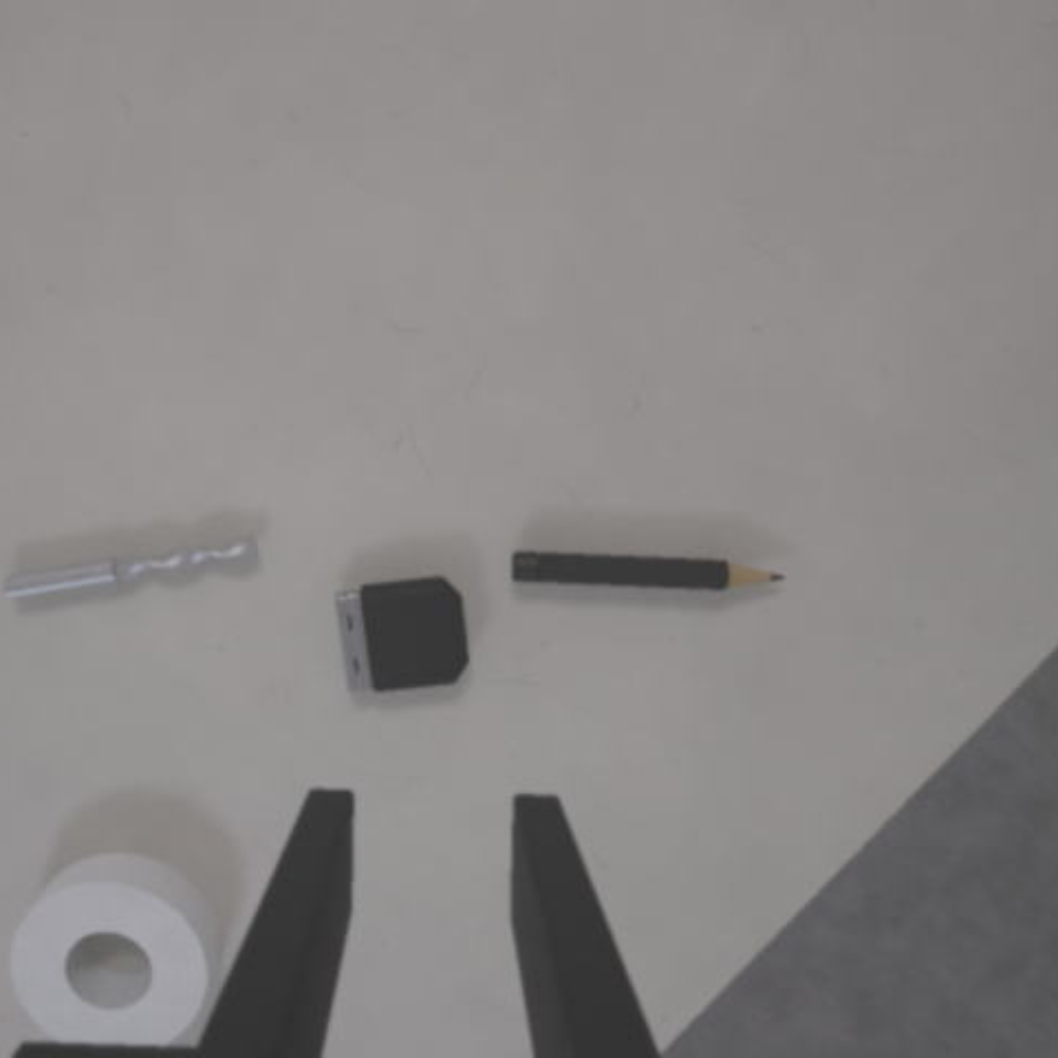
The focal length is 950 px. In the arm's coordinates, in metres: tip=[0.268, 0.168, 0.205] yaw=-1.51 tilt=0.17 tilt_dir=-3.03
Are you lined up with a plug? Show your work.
Plug: at (402, 635)
Where the gripper would land: (433, 545)
Gap right in the image ≈ -0.010 m
Gap up in the image ≈ -0.029 m
Image right, in the arm's axes = (cos(yaw), sin(yaw)) = (cos(-1.51), sin(-1.51)) = (0.061, -0.998)
Image up, in the arm's axes = (-sin(yaw), cos(yaw)) = (0.998, 0.061)
Move = gap right × image right + gap up × image up = -0.010 × (0.061, -0.998) + (-0.029) × (0.998, 0.061) = (-0.030, 0.008) m
New position = tip + move = (0.268, 0.168) + (-0.030, 0.008) = (0.238, 0.176) m
Distance to move = √((-0.030)² + 0.008²) = 0.031 m
Lined up (within 0.02 m)? 0.031 ≥ 0.02, so no
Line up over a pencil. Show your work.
Pencil: at (633, 571)
Where the gripper would land: (433, 545)
Gap right in the image ≈ 0.068 m
Gap up in the image ≈ -0.006 m
Image right, in the arm's axes = (cos(yaw), sin(yaw)) = (cos(-1.51), sin(-1.51)) = (0.061, -0.998)
Image up, in the arm's axes = (-sin(yaw), cos(yaw)) = (0.998, 0.061)
Move = gap right × image right + gap up × image up = 0.068 × (0.061, -0.998) + (-0.006) × (0.998, 0.061) = (-0.002, -0.068) m
New position = tip + move = (0.268, 0.168) + (-0.002, -0.068) = (0.266, 0.100) m
Distance to move = √((-0.002)² + (-0.068)²) = 0.068 m
Lined up before moving (within 0.02 m)? 0.068 ≥ 0.02, so no
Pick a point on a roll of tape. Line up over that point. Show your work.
Roll of tape: at (104, 995)
Where the gripper would land: (433, 545)
Gap right in the image ≈ -0.119 m
Gap up in the image ≈ -0.171 m
Image right, in the arm's axes = (cos(yaw), sin(yaw)) = (cos(-1.51), sin(-1.51)) = (0.061, -0.998)
Image up, in the arm's axes = (-sin(yaw), cos(yaw)) = (0.998, 0.061)
Move = gap right × image right + gap up × image up = -0.119 × (0.061, -0.998) + (-0.171) × (0.998, 0.061) = (-0.178, 0.108) m
New position = tip + move = (0.268, 0.168) + (-0.178, 0.108) = (0.090, 0.276) m
Distance to move = √((-0.178)² + 0.108²) = 0.208 m
Lined up before moving (within 0.02 m)? 0.208 ≥ 0.02, so no
